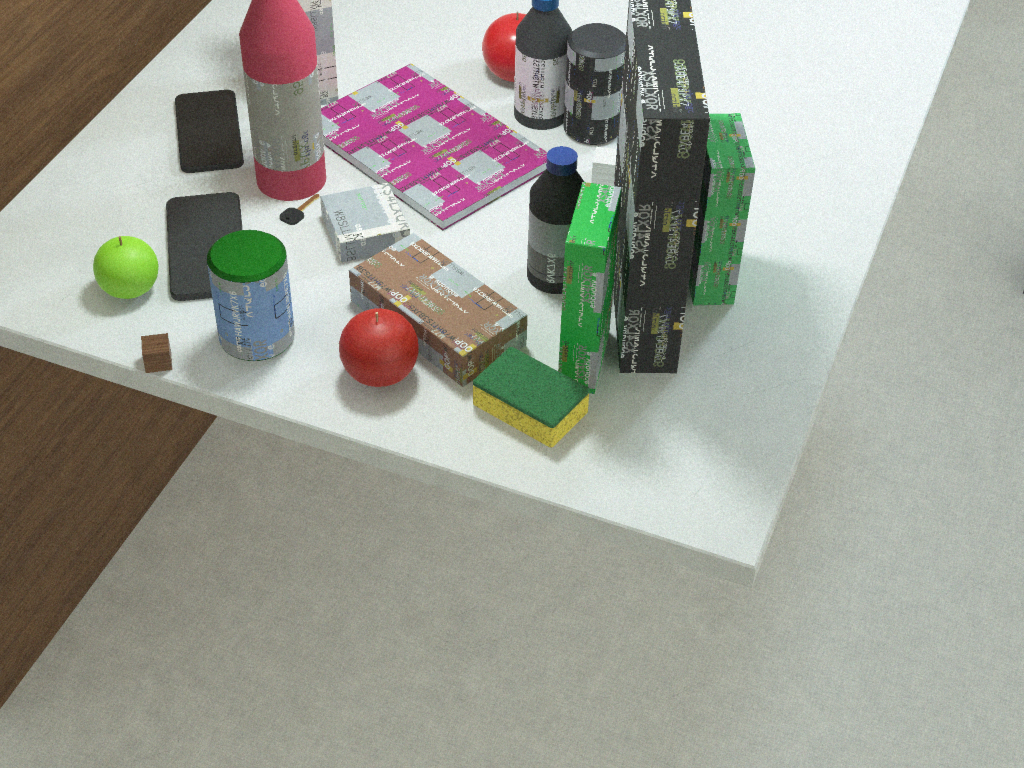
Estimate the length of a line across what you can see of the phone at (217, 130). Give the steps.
Actual size ≈ 6.7 cm
Endpoints: (178, 134), (239, 128)
Size in the image = √((239 - 178)² + (134 - 128)²) = 61 px
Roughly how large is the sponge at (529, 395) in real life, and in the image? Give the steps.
Actual size ≈ 10.0 cm
Endpoints: (484, 370), (577, 422)
Size in the image = √((577 - 484)² + (422 - 370)²) = 107 px
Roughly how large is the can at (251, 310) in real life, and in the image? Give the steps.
Actual size ≈ 12.6 cm
Endpoints: (243, 230), (257, 360)
Size in the image = √((257 - 243)² + (360 - 230)²) = 131 px
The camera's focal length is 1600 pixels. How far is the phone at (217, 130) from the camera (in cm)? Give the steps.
Distance = focal length × actual size / size in the image = 1600 × 6.7 / 61 = 175.7 cm
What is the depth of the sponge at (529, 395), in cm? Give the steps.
Distance = focal length × actual size / size in the image = 1600 × 10.0 / 107 = 149.5 cm
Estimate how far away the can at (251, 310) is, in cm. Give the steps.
Distance = focal length × actual size / size in the image = 1600 × 12.6 / 131 = 153.9 cm
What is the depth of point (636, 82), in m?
1.401
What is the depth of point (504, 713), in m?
2.215
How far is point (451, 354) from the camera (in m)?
1.517
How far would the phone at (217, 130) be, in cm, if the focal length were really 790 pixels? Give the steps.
Distance = focal length × actual size / size in the image = 790 × 6.7 / 61 = 86.8 cm
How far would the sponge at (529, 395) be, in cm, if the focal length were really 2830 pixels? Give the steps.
Distance = focal length × actual size / size in the image = 2830 × 10.0 / 107 = 264.5 cm
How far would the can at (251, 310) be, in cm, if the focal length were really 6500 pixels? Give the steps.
Distance = focal length × actual size / size in the image = 6500 × 12.6 / 131 = 625.2 cm
